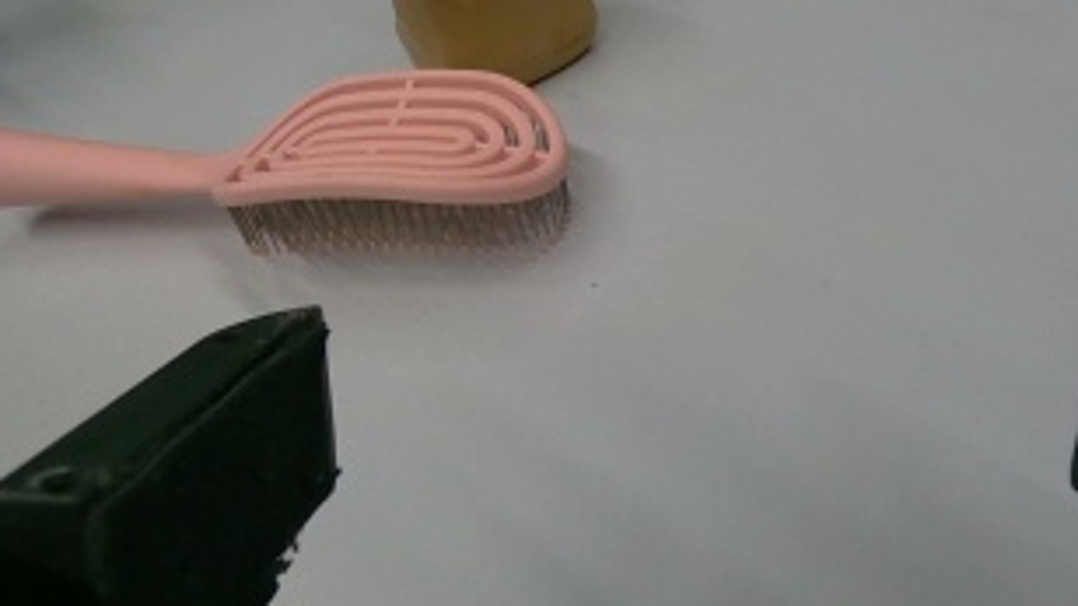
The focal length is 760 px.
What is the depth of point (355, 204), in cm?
25.0
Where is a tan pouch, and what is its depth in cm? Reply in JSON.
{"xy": [495, 8], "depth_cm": 29.4}
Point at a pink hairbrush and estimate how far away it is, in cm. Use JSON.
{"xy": [411, 159], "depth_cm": 23.8}
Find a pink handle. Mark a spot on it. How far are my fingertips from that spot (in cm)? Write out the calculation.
Where the fingertips would meet: at (685, 317), depth ≈ 11.2 cm
Pink handle: at (15, 166), depth ≈ 26.7 cm
Ahead = object depth - fingertip depth = 26.7 - 11.2 = 15.5 cm
Right of the fingertips ≈ -22.4 cm
Down from the fingertips ≈ -4.4 cm
Distance = √(ahead² + right² + down²) = √(15.5² + (-22.4)² + (-4.4)²) = 27.6 cm
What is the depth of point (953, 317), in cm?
21.0
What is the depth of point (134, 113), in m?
0.35
